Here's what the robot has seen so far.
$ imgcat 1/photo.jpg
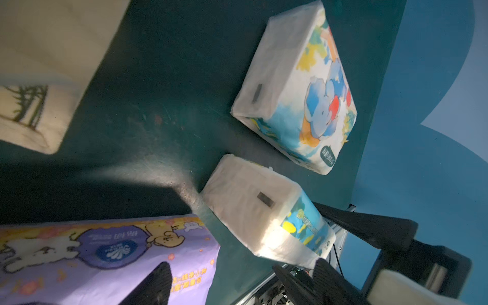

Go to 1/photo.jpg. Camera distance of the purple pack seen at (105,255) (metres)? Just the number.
0.101

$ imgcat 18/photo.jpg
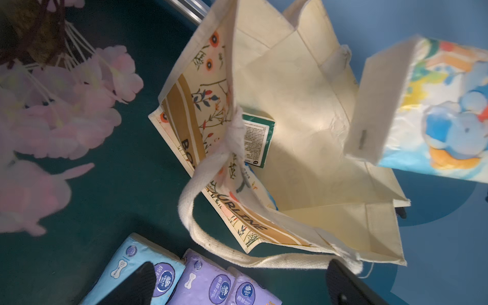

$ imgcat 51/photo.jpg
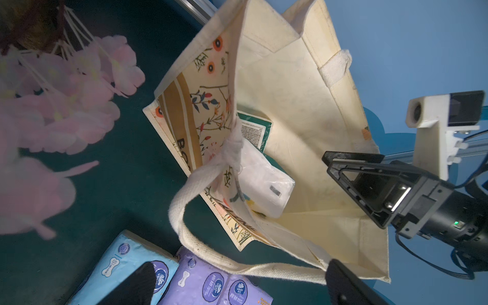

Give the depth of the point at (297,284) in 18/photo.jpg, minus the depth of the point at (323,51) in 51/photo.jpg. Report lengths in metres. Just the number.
0.258

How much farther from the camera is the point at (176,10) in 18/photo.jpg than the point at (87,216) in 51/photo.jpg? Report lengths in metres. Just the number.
0.123

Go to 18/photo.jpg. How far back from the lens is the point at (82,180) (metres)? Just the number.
0.274

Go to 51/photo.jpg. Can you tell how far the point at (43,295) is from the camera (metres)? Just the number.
0.226

